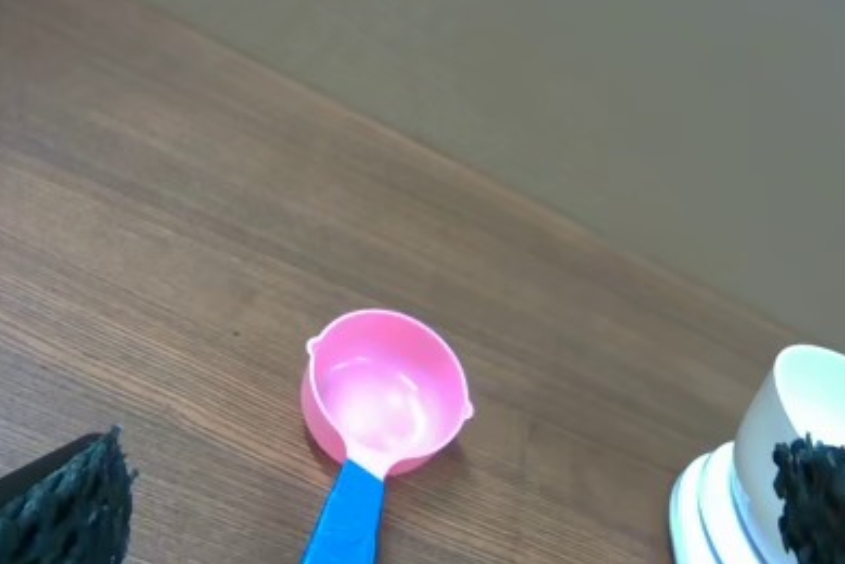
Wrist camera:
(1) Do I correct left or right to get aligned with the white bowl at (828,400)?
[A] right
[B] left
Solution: A
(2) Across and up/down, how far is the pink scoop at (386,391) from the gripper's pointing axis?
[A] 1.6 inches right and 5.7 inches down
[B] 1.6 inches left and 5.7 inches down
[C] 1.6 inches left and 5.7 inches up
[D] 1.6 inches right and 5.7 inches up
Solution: B
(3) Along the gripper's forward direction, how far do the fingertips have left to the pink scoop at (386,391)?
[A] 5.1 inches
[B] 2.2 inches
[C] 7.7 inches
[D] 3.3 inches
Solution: C
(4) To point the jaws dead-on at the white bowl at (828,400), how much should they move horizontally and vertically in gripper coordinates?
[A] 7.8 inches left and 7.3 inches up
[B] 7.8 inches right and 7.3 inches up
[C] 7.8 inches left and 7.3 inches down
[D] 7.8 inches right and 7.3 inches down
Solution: D
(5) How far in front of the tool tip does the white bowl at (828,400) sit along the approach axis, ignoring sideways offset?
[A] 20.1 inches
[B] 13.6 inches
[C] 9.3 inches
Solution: C
